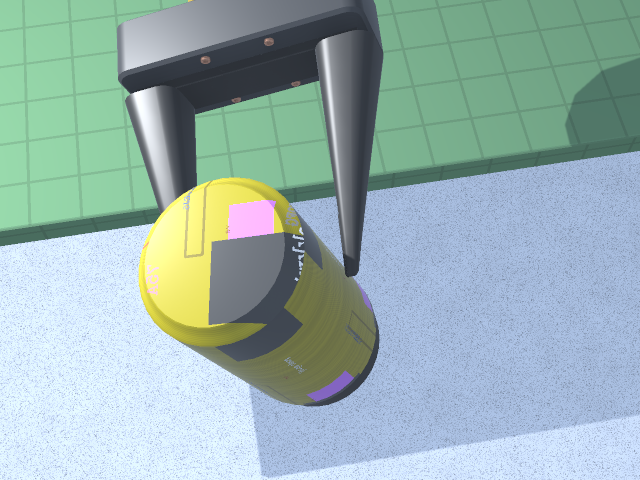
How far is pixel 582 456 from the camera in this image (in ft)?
4.803

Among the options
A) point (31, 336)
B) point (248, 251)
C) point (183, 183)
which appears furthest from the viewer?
point (31, 336)

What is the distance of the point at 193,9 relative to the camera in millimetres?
483

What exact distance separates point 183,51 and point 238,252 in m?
0.145

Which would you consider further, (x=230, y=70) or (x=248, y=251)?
(x=230, y=70)

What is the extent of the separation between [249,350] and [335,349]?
5.8 centimetres

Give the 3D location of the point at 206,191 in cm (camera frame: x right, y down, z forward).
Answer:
(-4.6, -2.0, 39.1)

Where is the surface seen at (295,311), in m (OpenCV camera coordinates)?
(-0.010, 0.028, 0.377)

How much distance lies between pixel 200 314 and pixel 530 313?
127.2 centimetres

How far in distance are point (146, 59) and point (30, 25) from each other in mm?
520

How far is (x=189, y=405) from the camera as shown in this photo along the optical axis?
59.31 inches

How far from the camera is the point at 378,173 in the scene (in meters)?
0.862

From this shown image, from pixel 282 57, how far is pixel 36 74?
0.515 meters

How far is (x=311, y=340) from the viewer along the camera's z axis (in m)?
0.402

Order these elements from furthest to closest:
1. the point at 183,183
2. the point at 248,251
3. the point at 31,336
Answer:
1. the point at 31,336
2. the point at 183,183
3. the point at 248,251

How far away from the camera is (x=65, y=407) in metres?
1.506

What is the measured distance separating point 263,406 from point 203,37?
109.3 cm

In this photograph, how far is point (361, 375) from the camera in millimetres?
473

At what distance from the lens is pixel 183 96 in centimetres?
49.3

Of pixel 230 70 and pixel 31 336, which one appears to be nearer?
pixel 230 70

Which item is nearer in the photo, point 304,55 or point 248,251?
point 248,251

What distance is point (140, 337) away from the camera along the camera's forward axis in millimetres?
1561

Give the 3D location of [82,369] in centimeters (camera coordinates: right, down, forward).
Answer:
(-38.2, 20.8, 153.6)
